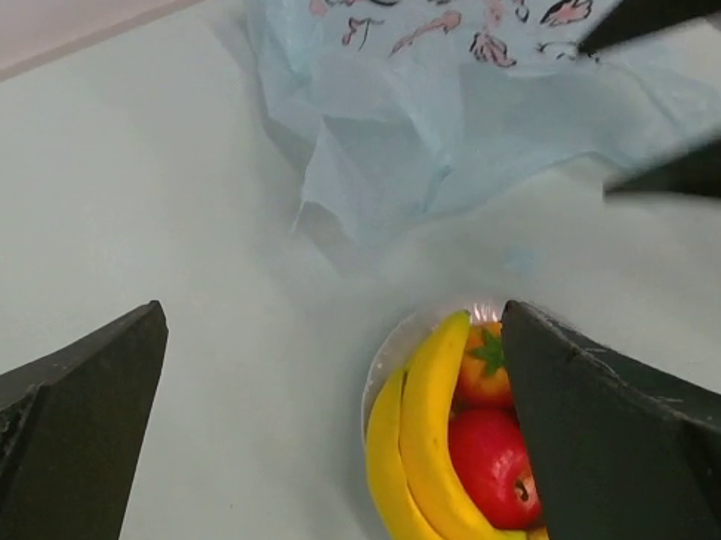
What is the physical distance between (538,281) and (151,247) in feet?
1.136

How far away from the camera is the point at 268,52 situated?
23.81 inches

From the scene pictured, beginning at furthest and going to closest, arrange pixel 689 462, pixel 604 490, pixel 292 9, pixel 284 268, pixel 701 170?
pixel 292 9 > pixel 284 268 > pixel 701 170 > pixel 604 490 > pixel 689 462

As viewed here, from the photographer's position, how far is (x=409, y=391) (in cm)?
39.1

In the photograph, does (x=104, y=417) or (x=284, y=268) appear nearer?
(x=104, y=417)

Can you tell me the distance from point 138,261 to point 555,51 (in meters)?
0.419

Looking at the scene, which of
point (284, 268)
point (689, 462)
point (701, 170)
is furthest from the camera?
point (284, 268)

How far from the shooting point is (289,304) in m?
0.494

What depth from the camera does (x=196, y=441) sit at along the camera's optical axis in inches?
17.24

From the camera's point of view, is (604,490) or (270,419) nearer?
(604,490)

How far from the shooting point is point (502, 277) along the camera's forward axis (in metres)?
0.532

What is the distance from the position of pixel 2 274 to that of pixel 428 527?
1.294 feet

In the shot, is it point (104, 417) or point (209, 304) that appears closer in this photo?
point (104, 417)

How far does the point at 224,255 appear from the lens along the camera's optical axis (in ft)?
1.664

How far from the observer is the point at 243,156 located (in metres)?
0.558

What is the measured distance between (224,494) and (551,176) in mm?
424

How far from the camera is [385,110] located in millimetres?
382

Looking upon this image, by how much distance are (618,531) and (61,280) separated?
0.487 m

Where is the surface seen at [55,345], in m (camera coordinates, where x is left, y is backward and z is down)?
(0.244, -0.457, 0.060)

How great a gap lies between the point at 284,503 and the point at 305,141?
1.093ft

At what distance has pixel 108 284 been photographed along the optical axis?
483mm

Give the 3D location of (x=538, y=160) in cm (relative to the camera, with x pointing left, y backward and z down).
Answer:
(-18.1, -59.6, -11.3)

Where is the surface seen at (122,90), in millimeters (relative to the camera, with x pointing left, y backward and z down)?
(245, -580, -185)
